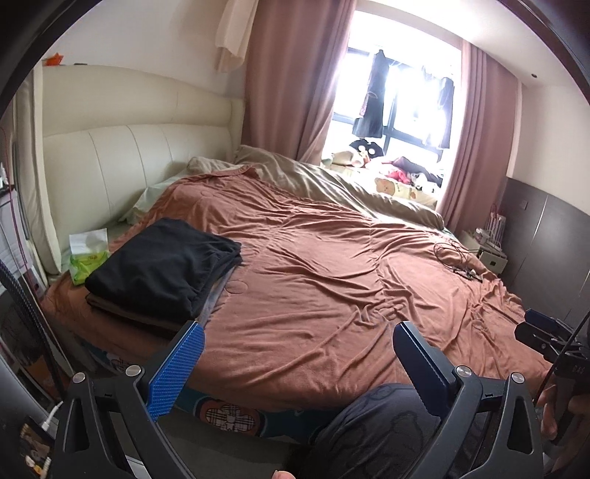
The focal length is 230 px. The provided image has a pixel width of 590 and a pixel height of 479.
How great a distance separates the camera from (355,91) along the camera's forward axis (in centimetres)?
161.2

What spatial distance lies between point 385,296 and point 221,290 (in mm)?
447

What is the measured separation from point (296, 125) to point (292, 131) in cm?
6.2

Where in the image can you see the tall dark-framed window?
[402,111]

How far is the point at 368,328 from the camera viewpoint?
19.32 inches

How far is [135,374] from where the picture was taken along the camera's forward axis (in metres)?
0.061

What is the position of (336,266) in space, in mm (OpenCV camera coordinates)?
(131, 34, 726)

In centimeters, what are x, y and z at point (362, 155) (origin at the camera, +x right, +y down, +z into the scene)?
(66.1, -99.8, 203.9)

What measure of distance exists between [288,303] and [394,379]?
0.966 feet

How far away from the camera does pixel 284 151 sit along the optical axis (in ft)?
5.413

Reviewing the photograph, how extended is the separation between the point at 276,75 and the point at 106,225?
1574mm

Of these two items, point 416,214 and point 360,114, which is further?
point 360,114

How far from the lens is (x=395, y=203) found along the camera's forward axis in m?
1.371

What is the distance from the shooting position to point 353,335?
18.26 inches

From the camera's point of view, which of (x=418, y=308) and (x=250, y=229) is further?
(x=250, y=229)

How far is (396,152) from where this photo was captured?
6.938 ft

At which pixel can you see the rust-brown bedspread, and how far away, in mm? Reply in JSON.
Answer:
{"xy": [332, 294], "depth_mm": 580}

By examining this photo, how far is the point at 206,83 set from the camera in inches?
44.23

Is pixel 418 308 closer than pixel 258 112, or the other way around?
pixel 418 308
